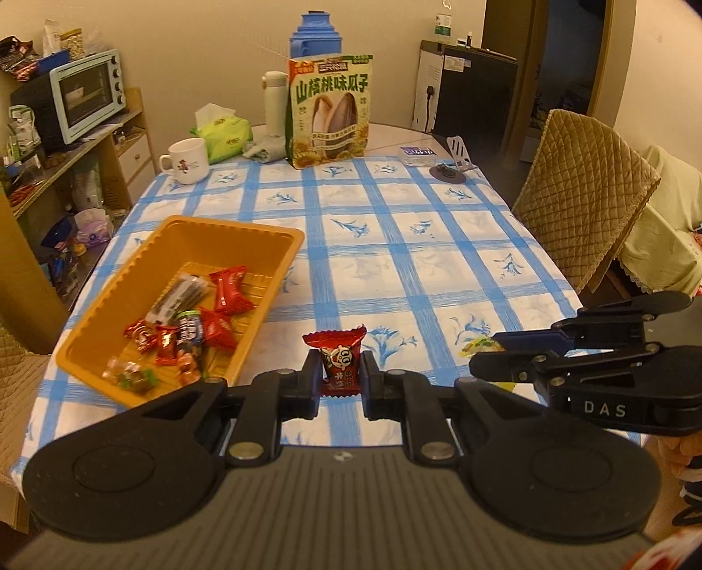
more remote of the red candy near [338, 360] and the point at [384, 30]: The point at [384, 30]
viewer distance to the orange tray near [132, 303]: 34.9 cm
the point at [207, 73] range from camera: 108.7 cm
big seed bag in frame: Yes
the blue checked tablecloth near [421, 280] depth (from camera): 44.2 cm
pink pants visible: No
